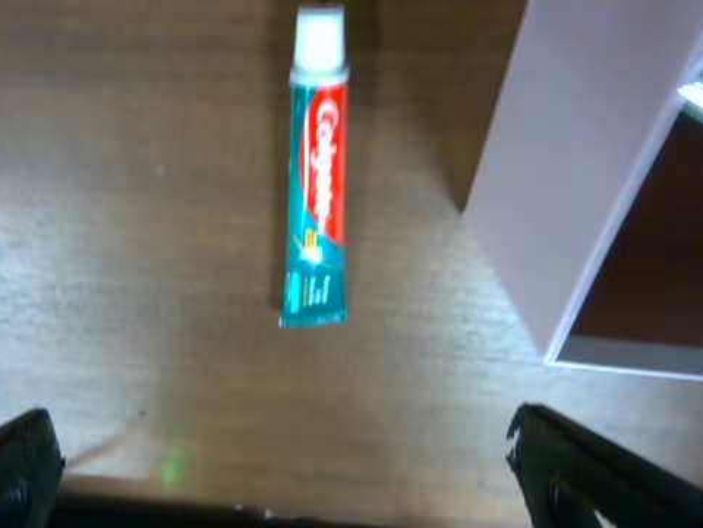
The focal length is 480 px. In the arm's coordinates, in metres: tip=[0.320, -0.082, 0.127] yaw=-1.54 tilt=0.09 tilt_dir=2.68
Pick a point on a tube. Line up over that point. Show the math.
Tube: pixel (315, 184)
Going straight down, the gripper lands at: (302, 199)
Error right in the image ≈ 0.004 m
Error up in the image ≈ 0.008 m
Image right, in the arm's axes = (cos(yaw), sin(yaw)) = (cos(-1.54), sin(-1.54)) = (0.031, -1.000)
Image up, in the arm's axes = (-sin(yaw), cos(yaw)) = (1.000, 0.031)
Move = error right × image right + error up × image up = 0.004 × (0.031, -1.000) + 0.008 × (1.000, 0.031) = (0.008, -0.004) m
Target = tip + move = (0.320, -0.082) + (0.008, -0.004) = (0.328, -0.086) m
Length of the move = √(0.008² + (-0.004)²) = 0.009 m
Lined up already (within 0.02 m)? 0.009 < 0.02, so yes
